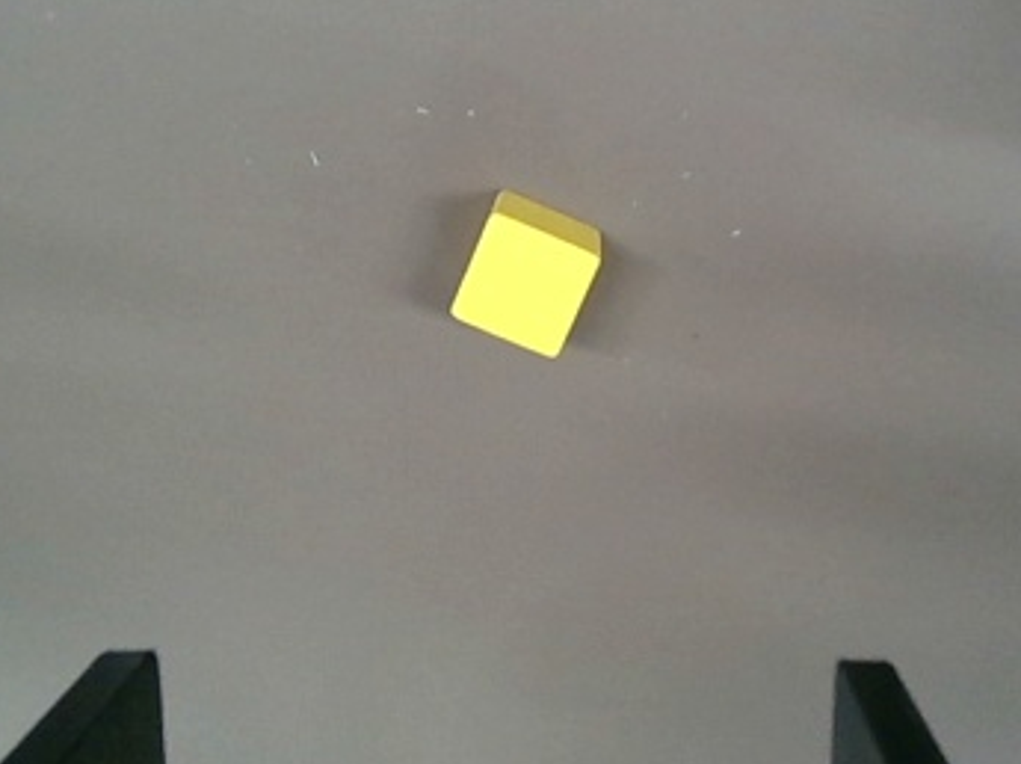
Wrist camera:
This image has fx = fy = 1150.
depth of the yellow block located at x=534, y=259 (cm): 48
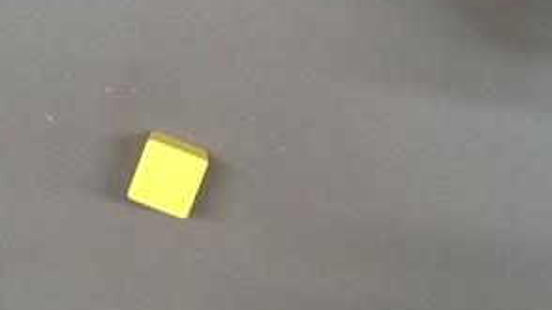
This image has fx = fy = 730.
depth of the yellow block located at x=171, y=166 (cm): 55
